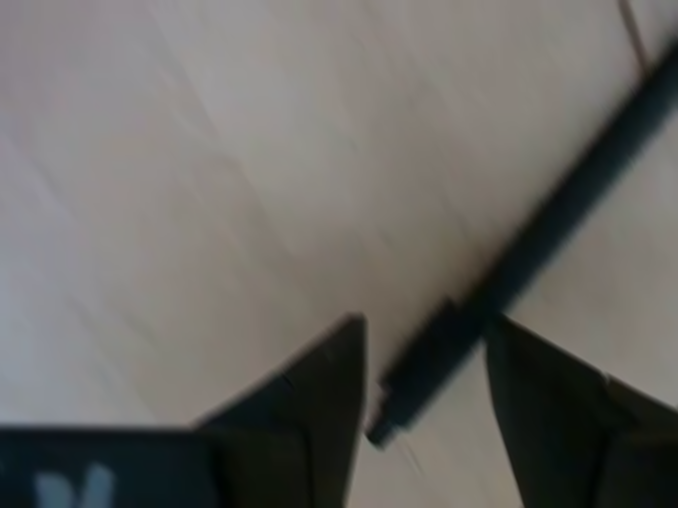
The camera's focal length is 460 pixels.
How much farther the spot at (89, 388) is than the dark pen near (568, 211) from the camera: 3.5 centimeters.
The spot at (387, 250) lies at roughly 11.5 centimeters from the camera.
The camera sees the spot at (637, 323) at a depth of 10.5 centimeters.
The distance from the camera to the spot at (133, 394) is 13.5 centimeters.
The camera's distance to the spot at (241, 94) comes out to 11.6 centimeters.
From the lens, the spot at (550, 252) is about 10.4 centimeters away.
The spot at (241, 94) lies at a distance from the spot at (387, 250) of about 5.3 centimeters.
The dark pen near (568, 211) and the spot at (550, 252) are 1.0 centimeters apart.
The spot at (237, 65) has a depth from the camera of 11.6 centimeters.
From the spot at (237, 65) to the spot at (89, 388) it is 9.9 centimeters.
